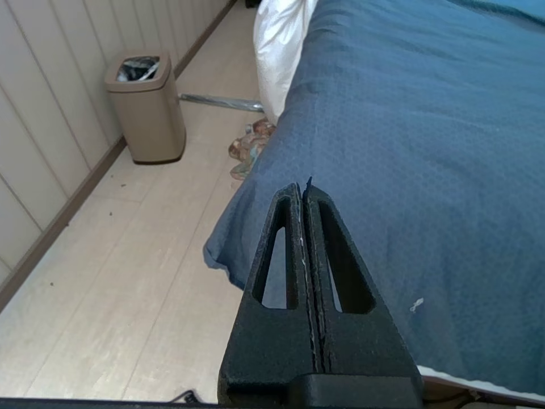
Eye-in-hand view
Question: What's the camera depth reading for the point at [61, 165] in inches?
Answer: 47.3 inches

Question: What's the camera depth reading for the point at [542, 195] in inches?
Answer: 11.5 inches

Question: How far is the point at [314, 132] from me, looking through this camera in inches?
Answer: 13.2 inches

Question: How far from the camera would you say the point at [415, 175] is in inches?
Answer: 12.3 inches

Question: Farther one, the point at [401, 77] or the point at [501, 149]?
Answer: the point at [401, 77]

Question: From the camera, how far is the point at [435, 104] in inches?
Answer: 13.0 inches

